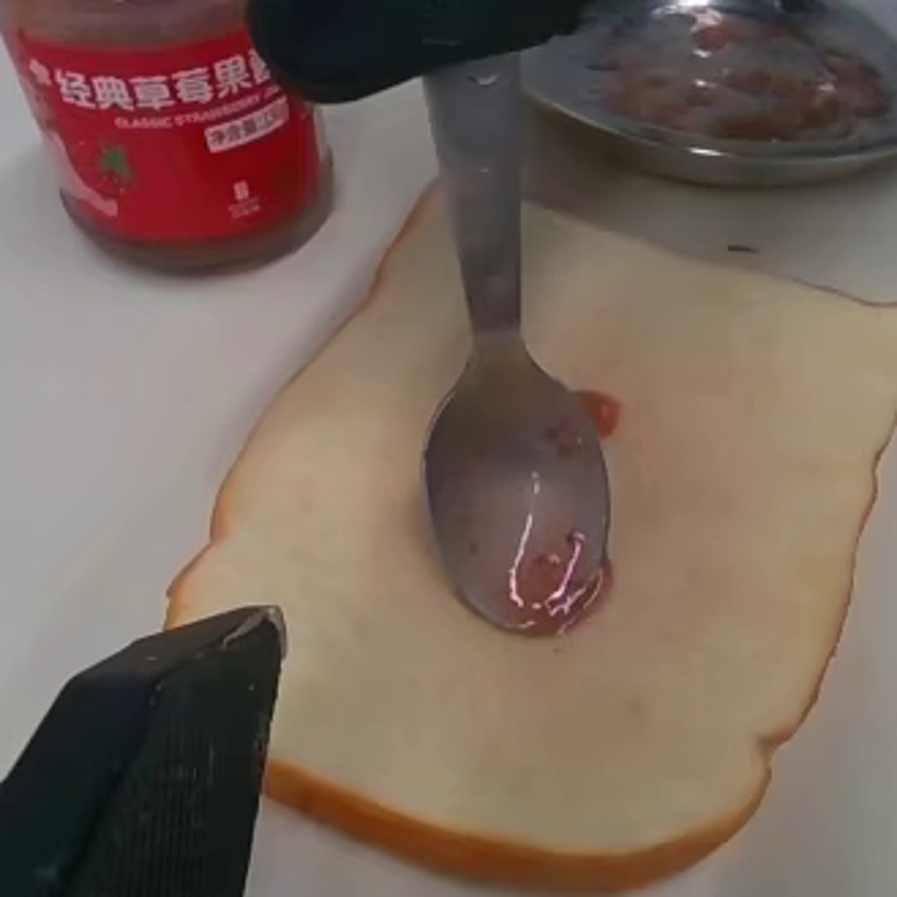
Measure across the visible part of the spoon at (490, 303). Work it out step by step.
Physical size ≈ 8.2 cm
Endpoints: (457, 70), (538, 634)
Apparent size = √((538 − 457)² + (634 − 70)²) = 570 px
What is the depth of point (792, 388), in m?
0.203
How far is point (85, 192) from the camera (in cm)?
21.3
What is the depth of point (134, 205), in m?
0.212
